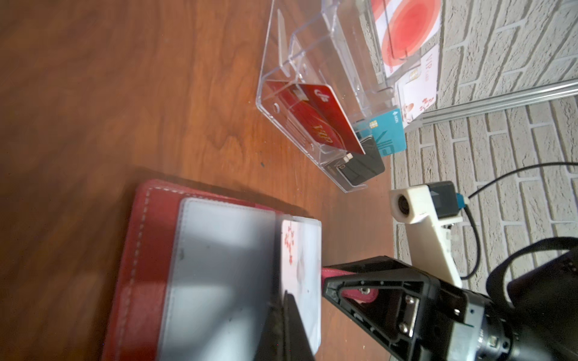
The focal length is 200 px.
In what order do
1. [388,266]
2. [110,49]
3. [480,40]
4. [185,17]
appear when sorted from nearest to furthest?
[110,49]
[185,17]
[388,266]
[480,40]

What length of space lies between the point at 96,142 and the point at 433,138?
36.63 inches

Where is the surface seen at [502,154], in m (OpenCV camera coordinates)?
(0.692, -0.100, 0.633)

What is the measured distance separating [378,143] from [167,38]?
0.23 m

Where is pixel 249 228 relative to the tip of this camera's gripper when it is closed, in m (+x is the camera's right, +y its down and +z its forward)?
(-0.017, -0.031, 0.012)

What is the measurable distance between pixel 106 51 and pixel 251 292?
111mm

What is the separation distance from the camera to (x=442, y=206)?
6.95 inches

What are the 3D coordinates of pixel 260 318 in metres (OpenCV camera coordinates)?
(-0.012, 0.064, 0.107)

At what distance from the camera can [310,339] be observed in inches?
5.68

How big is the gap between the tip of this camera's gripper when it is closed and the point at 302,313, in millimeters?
49

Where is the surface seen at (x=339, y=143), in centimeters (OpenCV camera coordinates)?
(4.8, -3.6, 17.4)

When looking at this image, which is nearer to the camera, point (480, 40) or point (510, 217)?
point (480, 40)

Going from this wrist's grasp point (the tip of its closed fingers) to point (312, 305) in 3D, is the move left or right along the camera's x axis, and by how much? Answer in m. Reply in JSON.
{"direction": "right", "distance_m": 0.022}

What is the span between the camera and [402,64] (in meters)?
0.19

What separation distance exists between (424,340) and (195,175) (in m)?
0.20

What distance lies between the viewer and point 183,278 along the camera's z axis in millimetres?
78

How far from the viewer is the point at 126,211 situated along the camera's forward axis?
74 millimetres

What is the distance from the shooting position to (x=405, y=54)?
0.18 meters

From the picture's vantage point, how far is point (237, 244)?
0.10 metres

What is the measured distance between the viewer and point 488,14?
1.428 feet

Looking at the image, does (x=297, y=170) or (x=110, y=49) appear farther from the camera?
(x=297, y=170)

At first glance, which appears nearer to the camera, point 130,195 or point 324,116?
point 130,195

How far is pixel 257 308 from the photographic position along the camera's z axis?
10.5 cm

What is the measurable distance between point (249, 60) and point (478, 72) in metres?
0.77

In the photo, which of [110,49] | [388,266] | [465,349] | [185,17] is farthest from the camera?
[388,266]

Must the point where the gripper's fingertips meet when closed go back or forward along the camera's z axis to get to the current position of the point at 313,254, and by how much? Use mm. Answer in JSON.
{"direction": "forward", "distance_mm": 60}

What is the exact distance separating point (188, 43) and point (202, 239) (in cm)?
8.8
